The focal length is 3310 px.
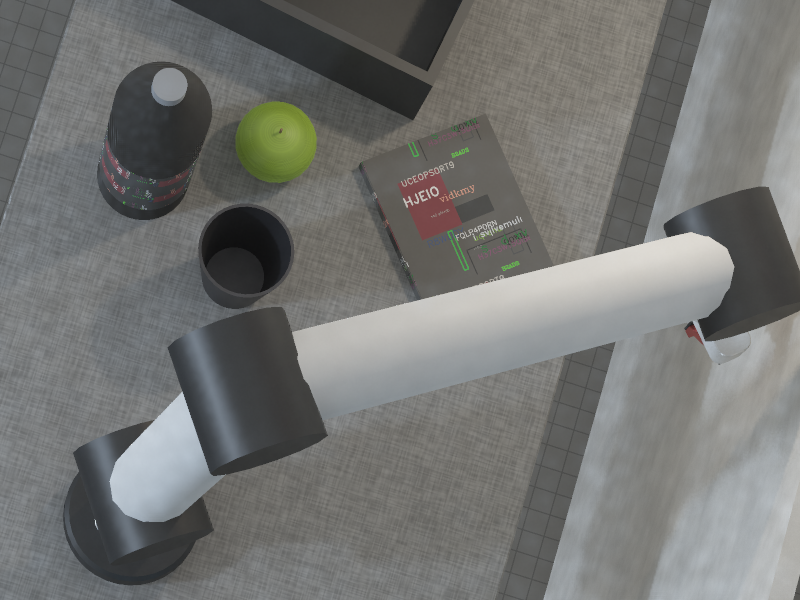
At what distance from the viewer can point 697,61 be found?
13.235ft

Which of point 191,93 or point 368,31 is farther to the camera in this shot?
point 368,31

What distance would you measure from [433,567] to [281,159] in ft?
1.343

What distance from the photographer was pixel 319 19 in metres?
3.090

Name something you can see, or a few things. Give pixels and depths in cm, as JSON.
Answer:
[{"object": "bottle", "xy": [153, 140], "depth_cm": 290.7}, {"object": "cup", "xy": [244, 254], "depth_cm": 315.1}]

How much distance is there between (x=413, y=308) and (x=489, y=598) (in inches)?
21.94

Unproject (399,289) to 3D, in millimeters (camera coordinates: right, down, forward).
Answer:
(0, -10, 3170)

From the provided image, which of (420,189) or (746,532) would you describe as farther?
(420,189)

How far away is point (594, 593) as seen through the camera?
3548mm

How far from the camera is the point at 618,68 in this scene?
3.252m

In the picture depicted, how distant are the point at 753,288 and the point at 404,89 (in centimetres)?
50.5

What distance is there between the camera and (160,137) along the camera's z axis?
9.526 feet

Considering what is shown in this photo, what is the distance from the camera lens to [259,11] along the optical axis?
311.5cm

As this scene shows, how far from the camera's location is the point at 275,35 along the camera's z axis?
10.360 ft

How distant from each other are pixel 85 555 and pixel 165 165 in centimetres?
37.2

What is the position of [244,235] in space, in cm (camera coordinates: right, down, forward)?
(-14.6, -6.1, 312.0)

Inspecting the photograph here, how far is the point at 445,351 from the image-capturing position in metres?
2.629

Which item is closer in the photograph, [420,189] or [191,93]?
[191,93]
